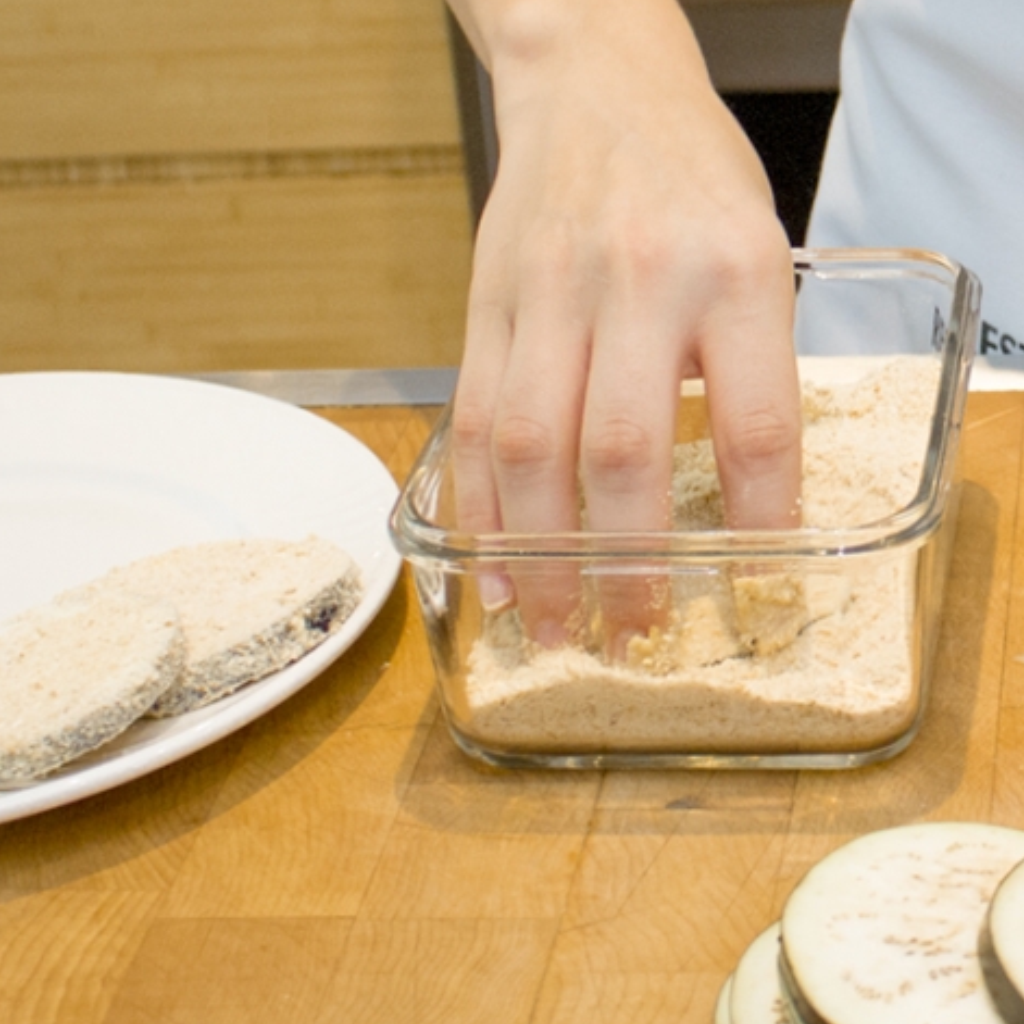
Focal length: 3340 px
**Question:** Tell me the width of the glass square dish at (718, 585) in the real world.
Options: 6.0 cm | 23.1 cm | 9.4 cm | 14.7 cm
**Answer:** 14.7 cm

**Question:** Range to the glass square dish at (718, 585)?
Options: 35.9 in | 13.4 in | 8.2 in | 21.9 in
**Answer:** 35.9 in

